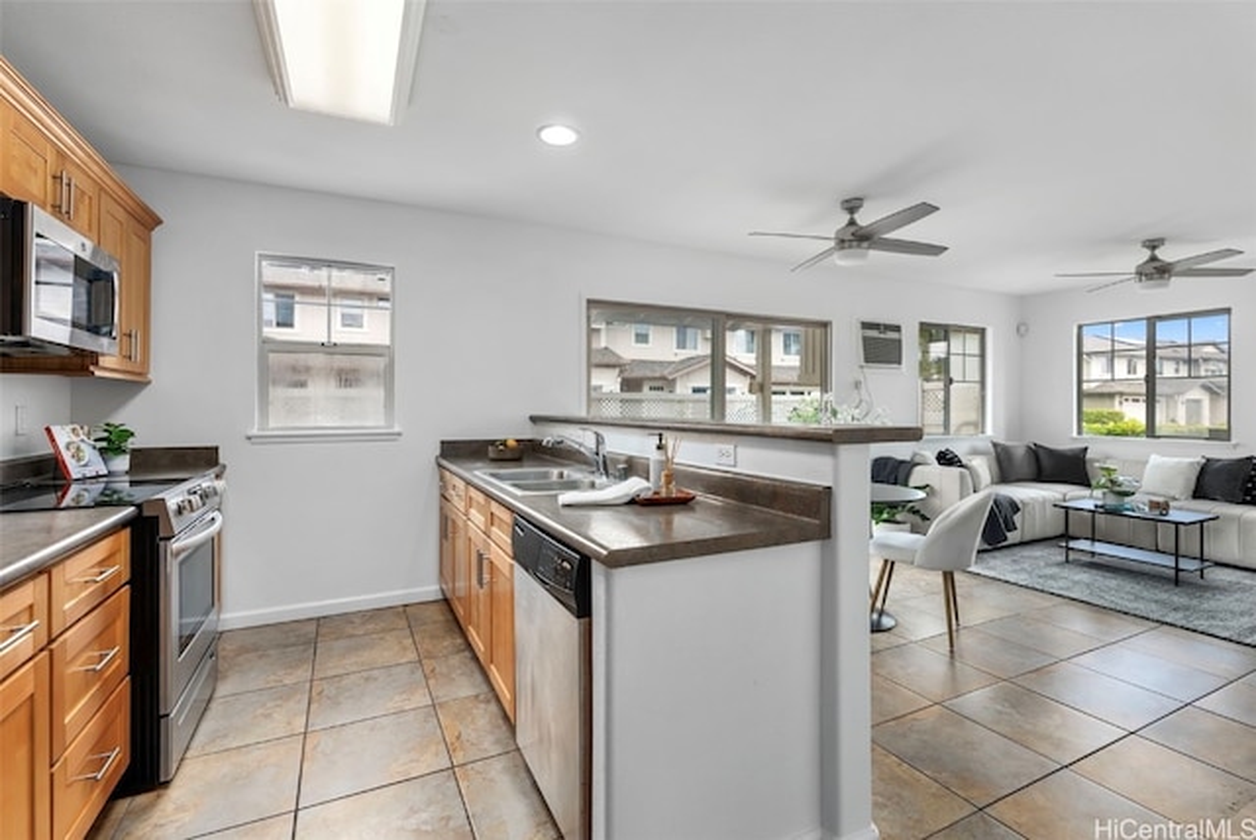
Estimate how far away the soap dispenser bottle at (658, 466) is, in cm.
230.1
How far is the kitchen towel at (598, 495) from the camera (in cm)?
208.4
